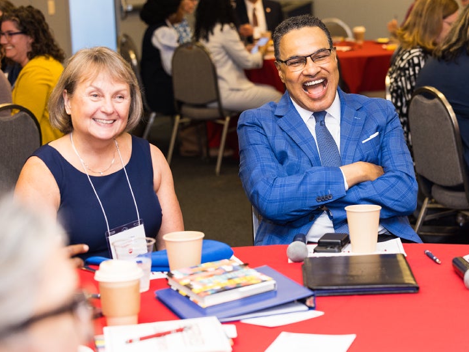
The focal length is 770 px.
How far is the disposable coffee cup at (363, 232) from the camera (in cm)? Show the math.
Edge pixels: (363, 204), (363, 254)
Physical size across the line of sight ≈ 13.1 cm
Size in the image = 254 - 204 = 50 px
Distance from the camera = focal length · physical size / size in the image = 770 · 13.1 / 50 = 201.7 cm
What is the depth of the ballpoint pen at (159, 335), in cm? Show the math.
Edge pixels: (125, 342), (185, 328)
Physical size across the line of sight ≈ 11.7 cm
Size in the image = √((185 - 125)² + (342 - 328)²) = 62 px
Distance from the camera = focal length · physical size / size in the image = 770 · 11.7 / 62 = 145.3 cm
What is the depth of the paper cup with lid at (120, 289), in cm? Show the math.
Edge pixels: (117, 260), (117, 325)
Physical size across the line of sight ≈ 13.4 cm
Size in the image = 325 - 260 = 65 px
Distance from the camera = focal length · physical size / size in the image = 770 · 13.4 / 65 = 158.7 cm
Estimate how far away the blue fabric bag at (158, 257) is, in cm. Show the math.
Edge pixels: (85, 264), (224, 243)
Physical size across the line of sight ≈ 36.1 cm
Size in the image = √((224 - 85)² + (264 - 243)²) = 141 px
Distance from the camera = focal length · physical size / size in the image = 770 · 36.1 / 141 = 197.1 cm
